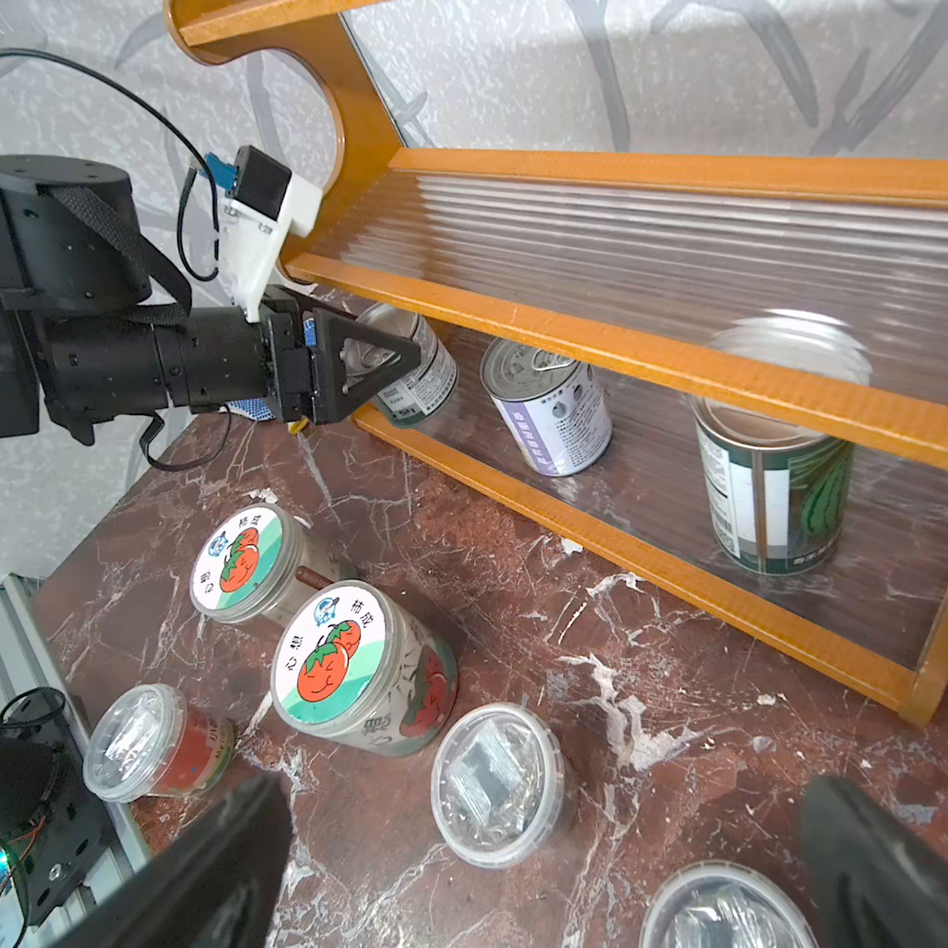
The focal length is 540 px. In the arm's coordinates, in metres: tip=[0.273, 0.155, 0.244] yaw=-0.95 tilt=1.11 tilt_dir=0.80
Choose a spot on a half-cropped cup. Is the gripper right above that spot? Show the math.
Half-cropped cup: at (723, 921)
Going straight down, the gripper lands at: (703, 865)
Offset right in the picture ≈ 0.011 m
Offset up in the picture ≈ -0.020 m
Picture right, in the arm's axes = (cos(yaw), sin(yaw)) = (cos(-0.95), sin(-0.95)) = (0.582, -0.813)
Picture up, in the arm's axes = (-sin(yaw), cos(yaw)) = (0.813, 0.582)
Move = offset right · picture right + offset up · picture up = 0.011 · (0.582, -0.813) + (-0.020) · (0.813, 0.582) = (-0.010, -0.021) m
Goal = tip + move = (0.273, 0.155) + (-0.010, -0.021) = (0.263, 0.134) m
Length of the move = √((-0.010)² + (-0.021)²) = 0.023 m
Lined up (within 0.02 m)? 0.023 ≥ 0.02, so no
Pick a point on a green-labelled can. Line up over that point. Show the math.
Green-labelled can: at (774, 494)
Going straight down, the gripper lands at: (703, 865)
Offset right in the picture ≈ 0.064 m
Offset up in the picture ≈ 0.131 m
Picture right, in the arm's axes = (cos(yaw), sin(yaw)) = (cos(-0.95), sin(-0.95)) = (0.582, -0.813)
Picture up, in the arm's axes = (-sin(yaw), cos(yaw)) = (0.813, 0.582)
Move = offset right · picture right + offset up · picture up = 0.064 · (0.582, -0.813) + 0.131 · (0.813, 0.582) = (0.144, 0.024) m
Goal = tip + move = (0.273, 0.155) + (0.144, 0.024) = (0.417, 0.179) m
Length of the move = √(0.144² + 0.024²) = 0.146 m
Lined up to begin with (within 0.02 m)? 0.146 ≥ 0.02, so no
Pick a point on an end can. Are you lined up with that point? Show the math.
End can: at (427, 385)
Going straight down, the gripper lands at: (703, 865)
Offset right in the picture ≈ -0.154 m
Offset up in the picture ≈ 0.288 m
Picture right, in the arm's axes = (cos(yaw), sin(yaw)) = (cos(-0.95), sin(-0.95)) = (0.582, -0.813)
Picture up, in the arm's axes = (-sin(yaw), cos(yaw)) = (0.813, 0.582)
Move = offset right · picture right + offset up · picture up = -0.154 · (0.582, -0.813) + 0.288 · (0.813, 0.582) = (0.145, 0.293) m
Goal = tip + move = (0.273, 0.155) + (0.145, 0.293) = (0.418, 0.448) m
Length of the move = √(0.145² + 0.293²) = 0.327 m
Lined up (within 0.02 m)? 0.327 ≥ 0.02, so no
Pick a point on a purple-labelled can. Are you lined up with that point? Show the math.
Purple-labelled can: at (552, 413)
Going straight down, the gripper lands at: (703, 865)
Offset right in the picture ≈ -0.052 m
Offset up in the picture ≈ 0.233 m
Picture right, in the arm's axes = (cos(yaw), sin(yaw)) = (cos(-0.95), sin(-0.95)) = (0.582, -0.813)
Picture up, in the arm's axes = (-sin(yaw), cos(yaw)) = (0.813, 0.582)
Move = offset right · picture right + offset up · picture up = -0.052 · (0.582, -0.813) + 0.233 · (0.813, 0.582) = (0.159, 0.178) m
Goal = tip + move = (0.273, 0.155) + (0.159, 0.178) = (0.432, 0.333) m
Length of the move = √(0.159² + 0.178²) = 0.239 m
Lined up (within 0.02 m)? 0.239 ≥ 0.02, so no
